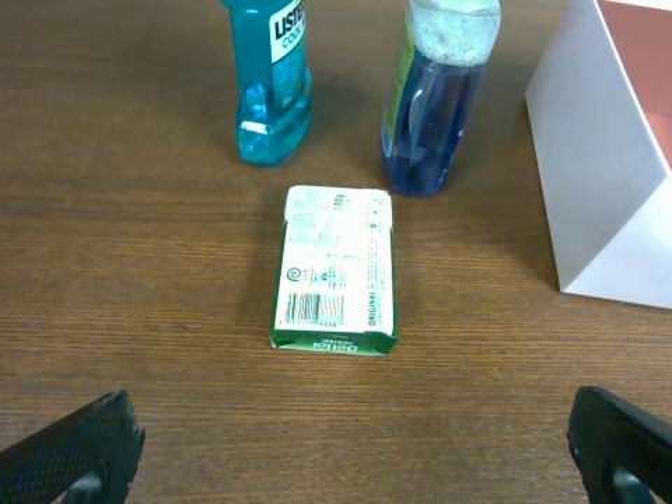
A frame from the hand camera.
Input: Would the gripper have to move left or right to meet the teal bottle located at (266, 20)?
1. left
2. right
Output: 1. left
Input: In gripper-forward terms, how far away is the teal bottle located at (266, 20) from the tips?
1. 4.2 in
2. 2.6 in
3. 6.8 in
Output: 3. 6.8 in
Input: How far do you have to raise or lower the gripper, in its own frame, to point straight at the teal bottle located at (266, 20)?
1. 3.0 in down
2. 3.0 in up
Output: 2. 3.0 in up
